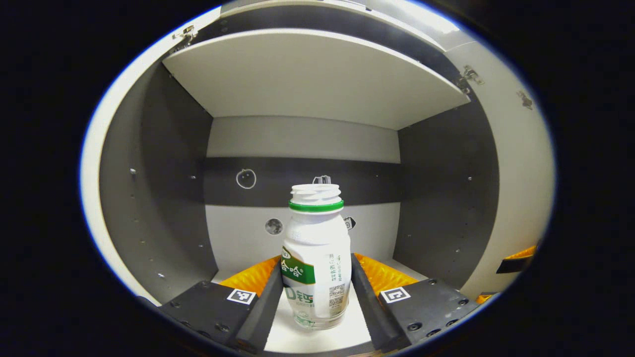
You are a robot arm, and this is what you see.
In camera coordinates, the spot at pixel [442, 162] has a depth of 259 mm.
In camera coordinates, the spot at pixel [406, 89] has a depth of 196 mm.
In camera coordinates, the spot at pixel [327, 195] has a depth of 102 mm.
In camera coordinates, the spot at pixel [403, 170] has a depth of 392 mm.
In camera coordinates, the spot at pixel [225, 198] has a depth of 316 mm.
